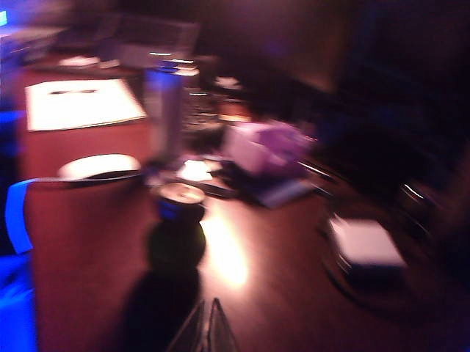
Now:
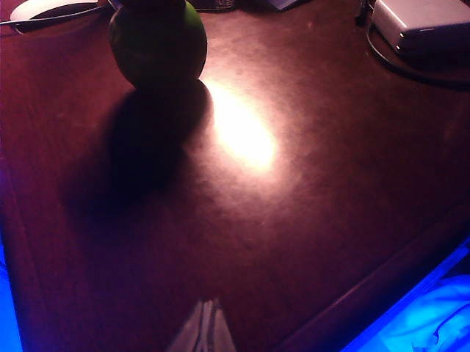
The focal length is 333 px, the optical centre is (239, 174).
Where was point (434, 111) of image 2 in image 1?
[358, 335]
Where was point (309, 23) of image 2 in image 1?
[287, 226]
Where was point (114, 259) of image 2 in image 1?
out of view
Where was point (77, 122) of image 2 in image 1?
[103, 294]
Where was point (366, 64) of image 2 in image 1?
[319, 277]
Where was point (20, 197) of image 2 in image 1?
out of view
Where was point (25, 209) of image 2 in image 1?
out of view
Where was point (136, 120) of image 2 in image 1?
[146, 301]
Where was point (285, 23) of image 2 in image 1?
[268, 222]
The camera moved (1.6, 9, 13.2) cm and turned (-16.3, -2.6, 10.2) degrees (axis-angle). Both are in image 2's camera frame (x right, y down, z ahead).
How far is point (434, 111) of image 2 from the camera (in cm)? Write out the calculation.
Match in image 1: (358, 335)
Lens distortion: small
With the camera's turn undone = (358, 335) rotated by (16.3, 2.6, -10.2) degrees = (382, 209)
Parallax in y = 209 − 111 = 98 px
Pixels from centre = 209 − 174 = 35 px
Depth = (focal length × move down − pixels from centre × move ahead) ÷ parallax = (333 × 9 − 35 × 13.2) ÷ 98 = (2997 − 462) ÷ 98 = 2535 ÷ 98 = 25.9 cm
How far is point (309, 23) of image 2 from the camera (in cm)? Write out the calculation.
Match in image 1: (287, 226)
Lens distortion: small
With the camera's turn undone = (287, 226) rotated by (16.3, 2.6, -10.2) degrees = (303, 120)
Parallax in y = 120 − 23 = 97 px
Pixels from centre = 120 − 174 = -54 px
Depth = (focal length × move down − pixels from centre × move ahead) ÷ parallax = (333 × 9 − (-54) × 13.2) ÷ 97 = (2997 − (-712.8)) ÷ 97 = 3709.8 ÷ 97 = 38.2 cm
